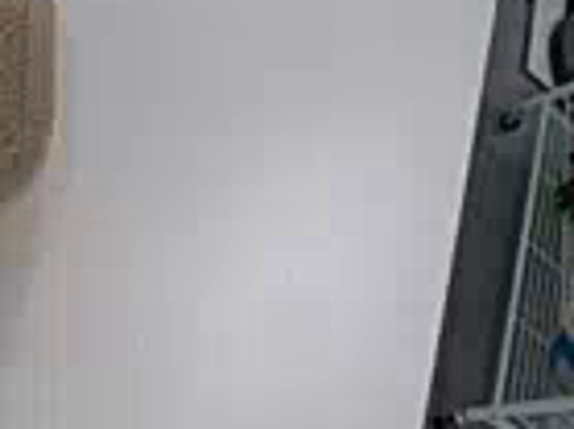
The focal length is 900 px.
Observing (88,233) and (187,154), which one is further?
(187,154)

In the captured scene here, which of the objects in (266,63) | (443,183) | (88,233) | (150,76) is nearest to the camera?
(88,233)

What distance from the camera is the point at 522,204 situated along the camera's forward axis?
1896 millimetres

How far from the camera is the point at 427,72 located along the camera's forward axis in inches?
16.57

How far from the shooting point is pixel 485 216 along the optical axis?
1.81 meters

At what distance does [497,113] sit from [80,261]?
68.15 inches

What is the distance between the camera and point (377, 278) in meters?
0.36

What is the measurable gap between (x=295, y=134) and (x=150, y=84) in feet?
0.22

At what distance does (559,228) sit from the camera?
1807 mm

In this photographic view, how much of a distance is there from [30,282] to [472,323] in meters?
1.50

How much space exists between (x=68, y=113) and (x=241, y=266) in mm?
81

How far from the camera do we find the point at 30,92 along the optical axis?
0.26 m

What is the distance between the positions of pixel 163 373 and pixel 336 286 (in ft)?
0.29

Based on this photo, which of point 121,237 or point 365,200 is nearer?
point 121,237

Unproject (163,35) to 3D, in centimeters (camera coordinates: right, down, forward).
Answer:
(-4.6, -6.5, 32.6)

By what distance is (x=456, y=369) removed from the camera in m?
1.63

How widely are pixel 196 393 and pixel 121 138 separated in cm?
8.9

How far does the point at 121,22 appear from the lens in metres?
0.32

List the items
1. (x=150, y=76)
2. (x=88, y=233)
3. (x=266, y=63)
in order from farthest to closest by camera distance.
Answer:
1. (x=266, y=63)
2. (x=150, y=76)
3. (x=88, y=233)

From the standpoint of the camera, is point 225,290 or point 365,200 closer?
point 225,290

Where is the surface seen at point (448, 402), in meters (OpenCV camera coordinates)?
(0.272, 0.327, 1.589)

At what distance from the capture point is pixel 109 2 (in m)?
0.31

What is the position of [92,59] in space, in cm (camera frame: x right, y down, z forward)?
(-6.7, -5.3, 30.3)
